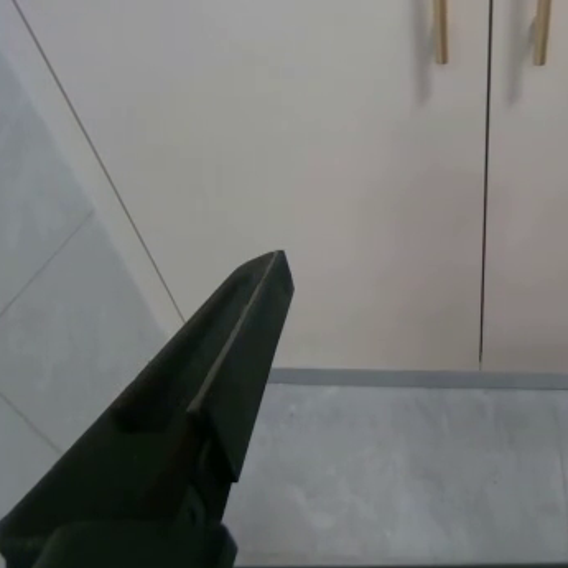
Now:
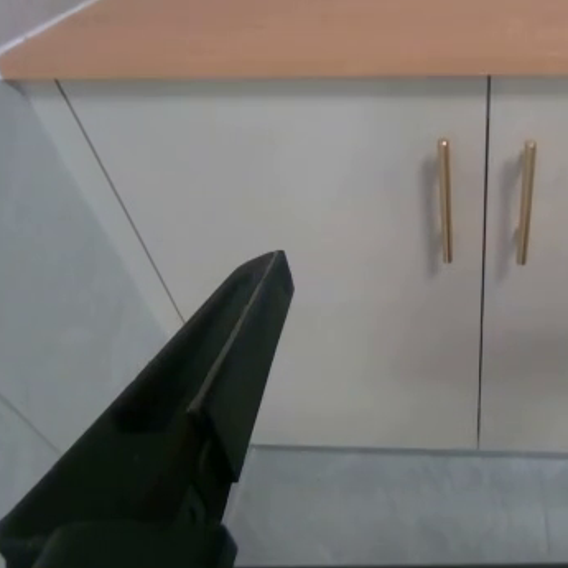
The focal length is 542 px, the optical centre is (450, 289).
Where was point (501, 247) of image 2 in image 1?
[512, 49]
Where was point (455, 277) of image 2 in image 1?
[452, 101]
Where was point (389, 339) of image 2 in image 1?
[370, 206]
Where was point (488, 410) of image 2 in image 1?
[493, 314]
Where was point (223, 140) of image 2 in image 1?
out of view
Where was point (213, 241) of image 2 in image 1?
[137, 47]
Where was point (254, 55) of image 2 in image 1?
out of view
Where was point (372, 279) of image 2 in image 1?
[346, 106]
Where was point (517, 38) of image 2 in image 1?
out of view
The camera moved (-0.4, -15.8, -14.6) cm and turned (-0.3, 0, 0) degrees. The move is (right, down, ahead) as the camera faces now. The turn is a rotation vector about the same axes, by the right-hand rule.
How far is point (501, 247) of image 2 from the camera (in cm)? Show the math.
Same point in image 1: (512, 49)
Lens distortion: small
Corrected for the turn = (512, 49) rotated by (0.3, 0, 0) degrees = (512, 46)
Shift in y = 46 - 247 = -201 px
Pixels from centre = 46 - 289 = -243 px
Depth = (focal length * move down - pixels from centre * move ahead) / shift = (542 * (-15.8) - (-243) * (-14.6)) / (-201) = (-8563.6 - 3547.8) / (-201) = -12111.4 / (-201) = 60.3 cm
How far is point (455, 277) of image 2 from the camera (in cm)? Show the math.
Same point in image 1: (452, 101)
Lens distortion: small
Corrected for the turn = (452, 101) rotated by (0.3, 0, 0) degrees = (452, 98)
Shift in y = 98 - 277 = -179 px
Pixels from centre = 98 - 289 = -191 px
Depth = (focal length * move down - pixels from centre * move ahead) / shift = (542 * (-15.8) - (-191) * (-14.6)) / (-179) = (-8563.6 - 2788.6) / (-179) = -11352.2 / (-179) = 63.4 cm
